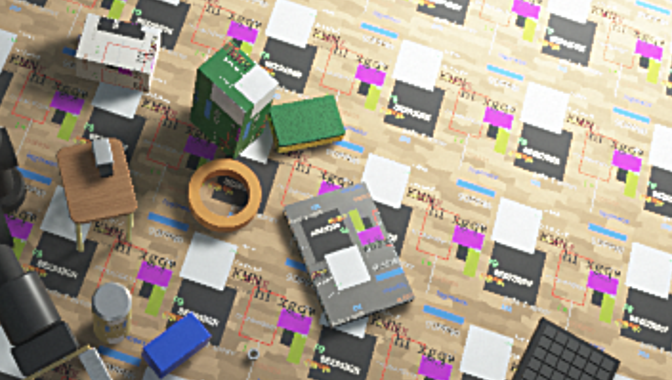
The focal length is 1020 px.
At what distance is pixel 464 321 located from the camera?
1.524 meters

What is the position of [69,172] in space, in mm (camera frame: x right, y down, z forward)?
(-359, -24, 1343)

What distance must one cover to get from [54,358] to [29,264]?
0.772 feet

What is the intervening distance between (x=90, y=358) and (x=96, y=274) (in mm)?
217

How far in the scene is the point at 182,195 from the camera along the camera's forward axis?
4.952 feet

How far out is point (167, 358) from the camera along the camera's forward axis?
136.2 centimetres

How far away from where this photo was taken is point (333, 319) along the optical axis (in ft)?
4.812

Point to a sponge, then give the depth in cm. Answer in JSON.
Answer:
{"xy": [306, 123], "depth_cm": 156.7}

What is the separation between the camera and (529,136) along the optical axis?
5.470 ft

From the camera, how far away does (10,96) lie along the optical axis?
1.514 m

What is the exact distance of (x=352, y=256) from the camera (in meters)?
1.510

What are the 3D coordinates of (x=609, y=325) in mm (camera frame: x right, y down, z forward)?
(408, 205, 1569)

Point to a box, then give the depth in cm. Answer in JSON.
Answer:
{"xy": [231, 100], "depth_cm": 140.4}

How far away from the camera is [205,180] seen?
151.9 cm
